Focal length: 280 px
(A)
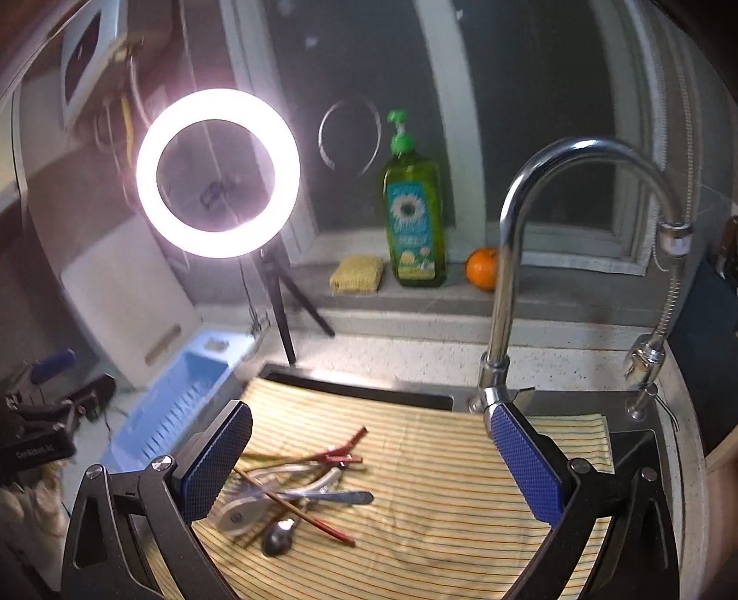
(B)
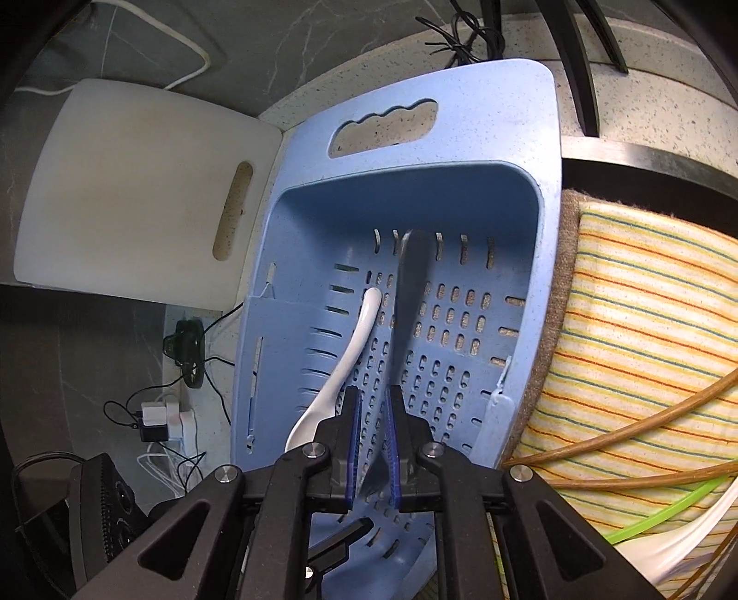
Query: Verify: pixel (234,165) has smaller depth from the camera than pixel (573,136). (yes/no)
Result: no
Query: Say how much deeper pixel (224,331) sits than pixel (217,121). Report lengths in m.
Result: ~0.113 m
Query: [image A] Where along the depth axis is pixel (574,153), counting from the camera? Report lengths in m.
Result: ~0.129 m
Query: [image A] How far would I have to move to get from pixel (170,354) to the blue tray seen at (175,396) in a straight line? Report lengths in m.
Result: ~0.222 m
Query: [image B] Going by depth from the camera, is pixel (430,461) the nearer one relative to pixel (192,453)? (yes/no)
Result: yes
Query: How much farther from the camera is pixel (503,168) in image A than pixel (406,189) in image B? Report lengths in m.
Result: 0.276 m
